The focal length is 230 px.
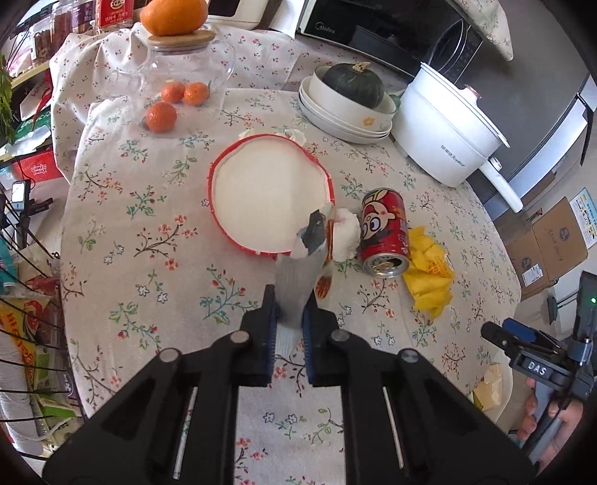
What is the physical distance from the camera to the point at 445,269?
0.214m

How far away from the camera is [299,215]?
211 millimetres

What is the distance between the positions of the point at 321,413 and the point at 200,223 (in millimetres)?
199

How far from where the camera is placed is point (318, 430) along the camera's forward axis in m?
0.136

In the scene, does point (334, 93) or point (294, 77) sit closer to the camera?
point (334, 93)

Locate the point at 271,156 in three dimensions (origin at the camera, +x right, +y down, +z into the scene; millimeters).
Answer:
(-16, -75, 209)

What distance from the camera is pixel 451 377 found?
18.7cm

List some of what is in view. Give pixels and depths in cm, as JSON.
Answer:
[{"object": "crumpled white tissue", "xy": [345, 239], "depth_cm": 20.6}, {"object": "green squash", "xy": [354, 83], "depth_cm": 27.4}, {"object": "red drink can", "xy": [384, 233], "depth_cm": 20.3}, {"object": "grey snack wrapper", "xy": [299, 278], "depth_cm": 9.2}, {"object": "yellow wrapper", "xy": [429, 272], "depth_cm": 22.5}, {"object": "red-rimmed white lid", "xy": [271, 198], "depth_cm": 20.9}]

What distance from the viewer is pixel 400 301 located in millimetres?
224

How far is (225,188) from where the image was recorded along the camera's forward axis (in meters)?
0.205

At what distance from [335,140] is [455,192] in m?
0.310

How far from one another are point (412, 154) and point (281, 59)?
1.034ft

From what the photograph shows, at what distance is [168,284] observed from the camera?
0.541 feet

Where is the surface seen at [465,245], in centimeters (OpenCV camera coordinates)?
(31.4, 1.9, 31.7)

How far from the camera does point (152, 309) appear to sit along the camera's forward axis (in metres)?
0.150

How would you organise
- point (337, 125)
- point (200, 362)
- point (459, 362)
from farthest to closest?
point (337, 125) > point (459, 362) > point (200, 362)

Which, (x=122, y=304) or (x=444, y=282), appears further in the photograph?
(x=444, y=282)

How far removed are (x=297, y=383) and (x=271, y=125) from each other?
0.321m
